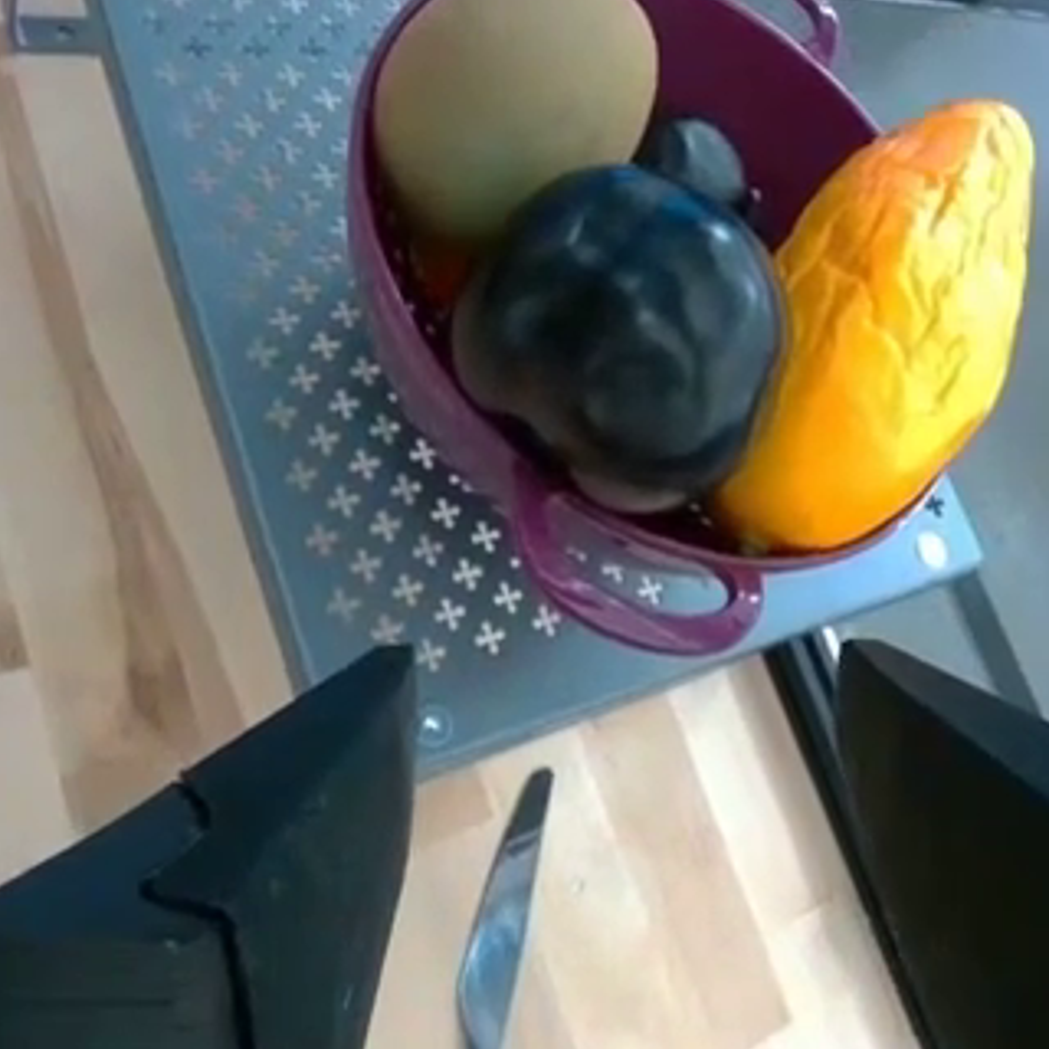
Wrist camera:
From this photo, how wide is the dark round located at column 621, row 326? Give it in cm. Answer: About 5.0 cm
